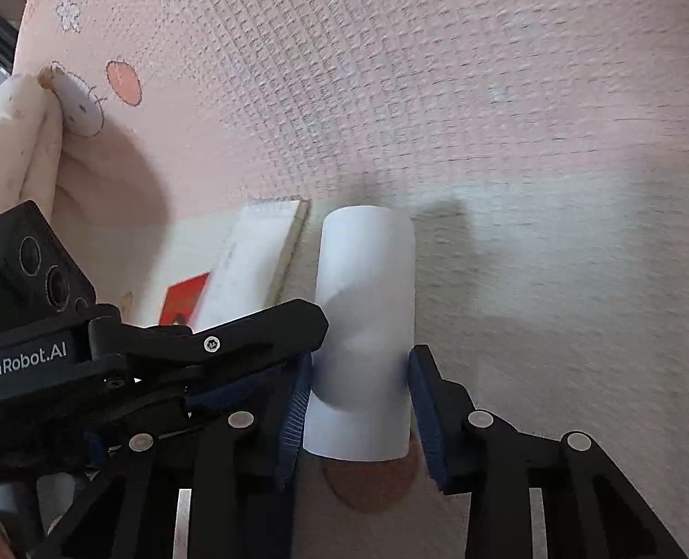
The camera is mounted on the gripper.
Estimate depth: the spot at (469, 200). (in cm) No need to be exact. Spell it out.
Eighteen centimetres.
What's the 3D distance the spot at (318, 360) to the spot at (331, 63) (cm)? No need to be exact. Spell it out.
Seventeen centimetres.
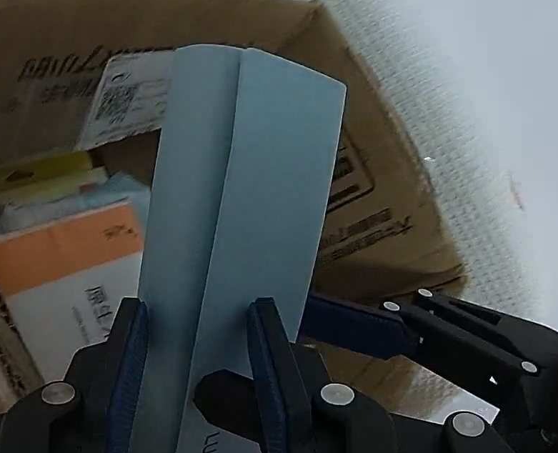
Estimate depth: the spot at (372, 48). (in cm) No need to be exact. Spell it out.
Thirty-four centimetres.
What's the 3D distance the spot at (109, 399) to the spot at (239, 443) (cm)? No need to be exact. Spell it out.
Seven centimetres.
